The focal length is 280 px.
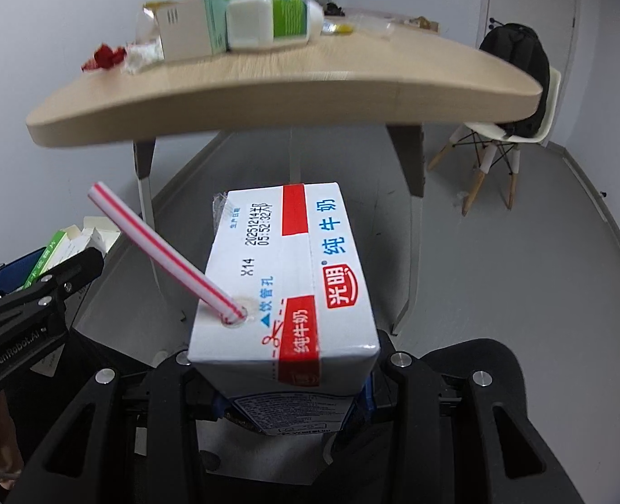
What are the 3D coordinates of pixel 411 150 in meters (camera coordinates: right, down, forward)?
(0.149, -0.145, 0.365)

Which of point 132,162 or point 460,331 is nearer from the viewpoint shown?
point 460,331

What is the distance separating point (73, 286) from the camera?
4.07 inches

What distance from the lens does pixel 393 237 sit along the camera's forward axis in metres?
1.040

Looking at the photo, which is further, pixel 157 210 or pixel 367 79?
pixel 157 210

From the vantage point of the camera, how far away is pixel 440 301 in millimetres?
857

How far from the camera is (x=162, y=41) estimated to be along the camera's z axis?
0.135 m

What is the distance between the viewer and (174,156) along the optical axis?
1.146m

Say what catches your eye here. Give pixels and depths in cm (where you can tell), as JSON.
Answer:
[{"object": "black backpack", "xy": [518, 46]}, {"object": "red-striped straw", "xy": [159, 251], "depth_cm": 5.7}, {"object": "white bottle", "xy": [272, 20], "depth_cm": 12.3}, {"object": "medicine box", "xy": [59, 246], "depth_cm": 12.7}]

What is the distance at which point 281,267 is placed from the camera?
0.071m

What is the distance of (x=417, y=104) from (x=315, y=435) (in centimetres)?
72.6

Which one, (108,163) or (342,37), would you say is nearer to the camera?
(342,37)

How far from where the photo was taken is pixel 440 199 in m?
1.204

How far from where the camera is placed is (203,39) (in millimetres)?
131

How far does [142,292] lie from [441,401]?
39.92 inches

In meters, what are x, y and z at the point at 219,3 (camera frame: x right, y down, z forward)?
(-0.057, -0.161, 0.120)

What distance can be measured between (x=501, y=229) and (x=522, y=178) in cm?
70.5

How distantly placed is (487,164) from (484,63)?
96.2 cm
